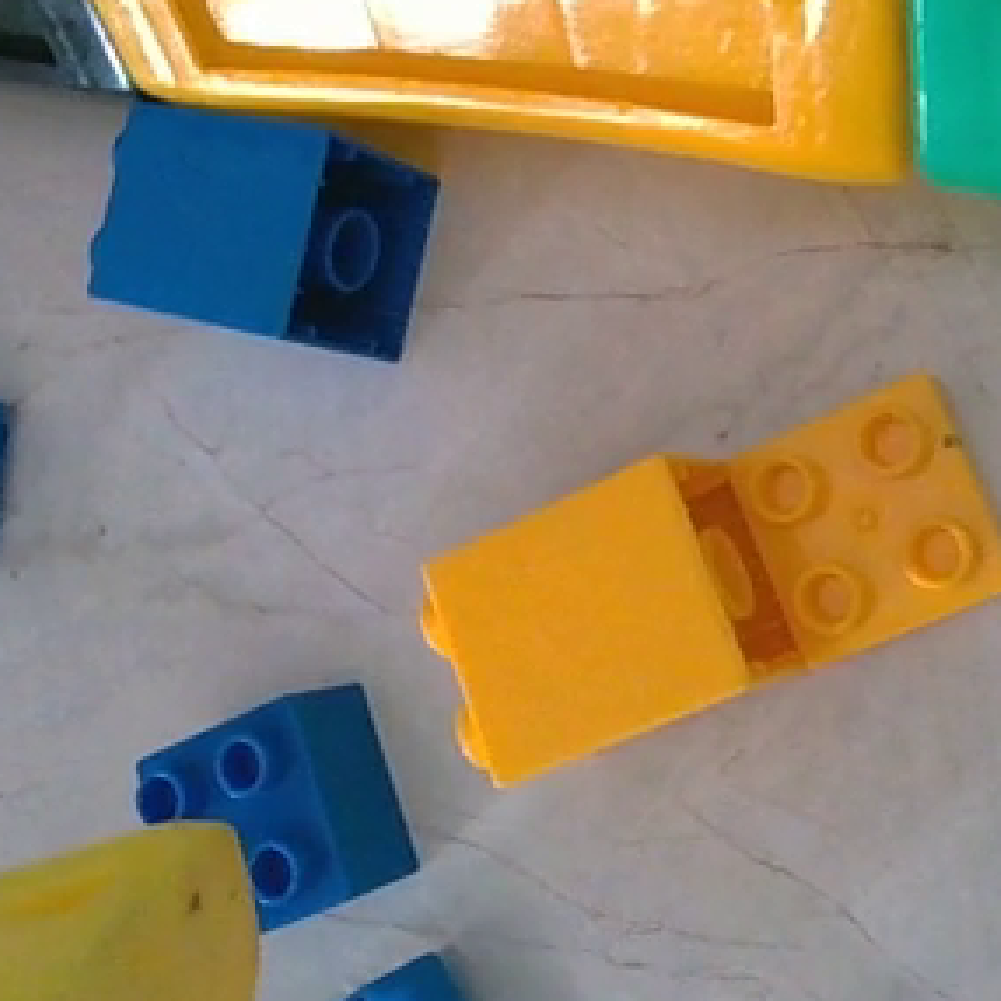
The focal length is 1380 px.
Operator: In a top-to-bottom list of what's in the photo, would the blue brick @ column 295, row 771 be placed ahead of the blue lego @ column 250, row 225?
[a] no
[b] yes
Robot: a
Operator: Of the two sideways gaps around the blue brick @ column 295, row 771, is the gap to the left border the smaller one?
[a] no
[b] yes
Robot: b
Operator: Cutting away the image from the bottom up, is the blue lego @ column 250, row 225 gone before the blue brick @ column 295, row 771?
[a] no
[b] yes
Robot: a
